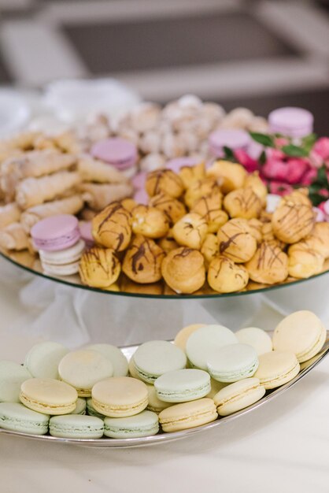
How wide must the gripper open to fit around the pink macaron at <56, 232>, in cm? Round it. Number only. 4
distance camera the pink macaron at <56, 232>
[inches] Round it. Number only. 38
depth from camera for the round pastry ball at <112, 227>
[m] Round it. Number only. 0.96
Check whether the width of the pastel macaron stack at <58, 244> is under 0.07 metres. yes
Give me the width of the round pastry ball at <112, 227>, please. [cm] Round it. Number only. 4
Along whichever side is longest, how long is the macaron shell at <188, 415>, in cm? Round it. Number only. 4
